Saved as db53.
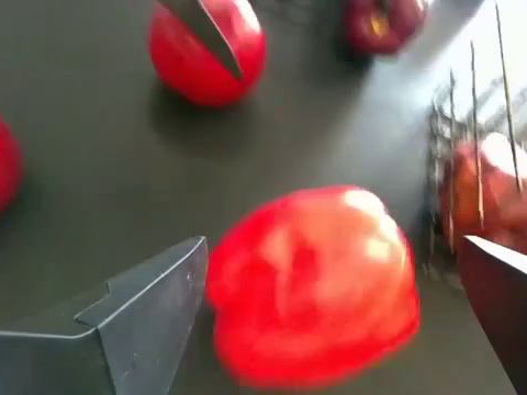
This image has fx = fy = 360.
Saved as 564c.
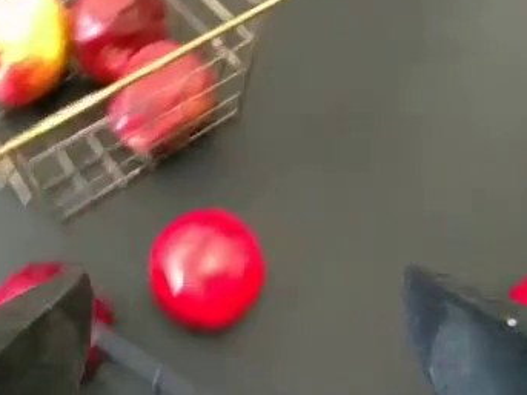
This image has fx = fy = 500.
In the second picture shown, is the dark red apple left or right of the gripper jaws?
left
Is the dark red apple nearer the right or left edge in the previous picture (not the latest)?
right
